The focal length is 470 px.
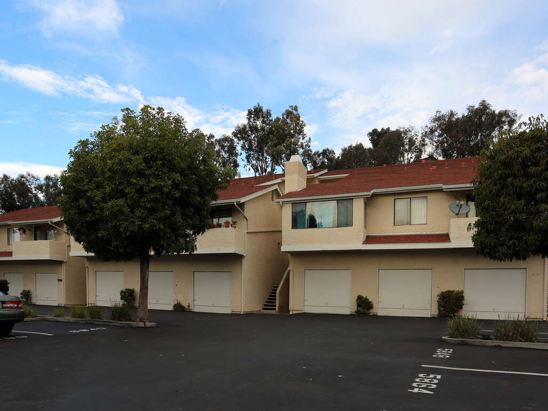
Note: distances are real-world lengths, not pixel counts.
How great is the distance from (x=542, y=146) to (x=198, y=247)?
51.0 feet

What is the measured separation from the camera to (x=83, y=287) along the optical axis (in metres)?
30.3

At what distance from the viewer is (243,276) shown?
23.2 metres

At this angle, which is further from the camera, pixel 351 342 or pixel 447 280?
pixel 447 280

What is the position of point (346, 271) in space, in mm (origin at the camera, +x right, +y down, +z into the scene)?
(3518, 3178, 22861)

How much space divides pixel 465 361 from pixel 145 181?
10396 millimetres

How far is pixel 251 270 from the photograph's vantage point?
78.8 ft

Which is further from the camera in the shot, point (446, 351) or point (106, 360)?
point (446, 351)

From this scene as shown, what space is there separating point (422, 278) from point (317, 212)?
556 cm

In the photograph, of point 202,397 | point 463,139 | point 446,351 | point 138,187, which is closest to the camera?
point 202,397

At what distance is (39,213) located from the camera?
32.0 meters

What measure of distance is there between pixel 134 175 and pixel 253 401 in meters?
10.3

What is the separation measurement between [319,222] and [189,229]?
7726 millimetres

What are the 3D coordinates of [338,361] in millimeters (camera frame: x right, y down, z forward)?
(1324, 3195, 9676)

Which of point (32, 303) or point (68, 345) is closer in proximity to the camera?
point (68, 345)

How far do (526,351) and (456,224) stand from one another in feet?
30.3

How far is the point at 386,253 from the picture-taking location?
72.2 feet

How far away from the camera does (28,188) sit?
56760 mm

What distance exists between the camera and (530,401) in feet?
21.8

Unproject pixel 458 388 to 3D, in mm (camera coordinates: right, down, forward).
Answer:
(2841, 2825, 7372)

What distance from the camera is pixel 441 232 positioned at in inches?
831

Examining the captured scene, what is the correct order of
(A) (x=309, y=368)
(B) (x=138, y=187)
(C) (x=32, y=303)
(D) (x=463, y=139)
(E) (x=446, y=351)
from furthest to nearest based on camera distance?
(D) (x=463, y=139) → (C) (x=32, y=303) → (B) (x=138, y=187) → (E) (x=446, y=351) → (A) (x=309, y=368)

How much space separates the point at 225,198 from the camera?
2360cm
